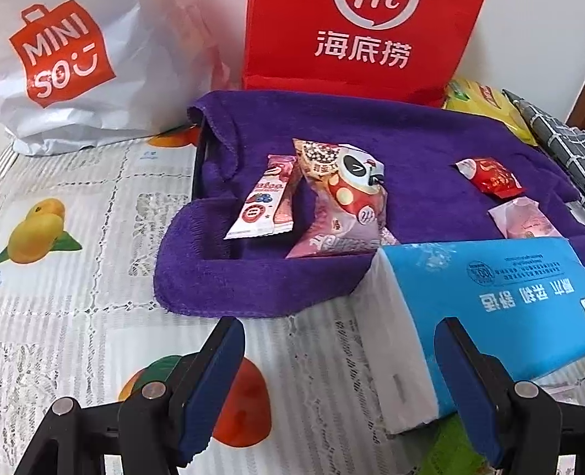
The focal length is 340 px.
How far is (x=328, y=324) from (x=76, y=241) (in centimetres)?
18.4

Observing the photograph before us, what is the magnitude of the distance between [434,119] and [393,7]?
0.14 metres

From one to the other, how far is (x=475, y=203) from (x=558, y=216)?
0.09 metres

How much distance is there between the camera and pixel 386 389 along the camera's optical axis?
153mm

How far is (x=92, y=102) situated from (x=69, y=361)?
0.21 meters

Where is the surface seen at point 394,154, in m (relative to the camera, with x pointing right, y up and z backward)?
(0.099, 0.083, -0.316)

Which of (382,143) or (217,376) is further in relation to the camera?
(382,143)

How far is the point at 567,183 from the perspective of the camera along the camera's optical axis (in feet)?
0.87

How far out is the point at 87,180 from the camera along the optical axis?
25.1 centimetres

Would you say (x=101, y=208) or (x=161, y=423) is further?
(x=101, y=208)

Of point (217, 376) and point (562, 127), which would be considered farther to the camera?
point (562, 127)

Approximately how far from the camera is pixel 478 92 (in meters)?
0.39

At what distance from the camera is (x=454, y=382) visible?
86 millimetres

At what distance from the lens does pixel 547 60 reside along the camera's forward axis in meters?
0.42

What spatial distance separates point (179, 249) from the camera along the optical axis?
17.2 centimetres

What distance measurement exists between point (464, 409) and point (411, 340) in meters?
0.06

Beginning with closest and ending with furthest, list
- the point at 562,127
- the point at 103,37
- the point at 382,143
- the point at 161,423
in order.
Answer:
the point at 161,423, the point at 103,37, the point at 382,143, the point at 562,127

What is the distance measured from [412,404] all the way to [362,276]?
0.08 m

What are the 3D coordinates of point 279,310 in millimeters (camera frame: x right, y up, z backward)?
(-8, -40, -181)

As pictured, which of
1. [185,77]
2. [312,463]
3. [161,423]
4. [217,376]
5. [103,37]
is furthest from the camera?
[185,77]

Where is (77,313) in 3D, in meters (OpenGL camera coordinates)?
(-0.134, -0.046, -0.174)

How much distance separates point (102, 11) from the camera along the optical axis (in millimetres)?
183

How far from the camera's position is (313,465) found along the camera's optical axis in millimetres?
136
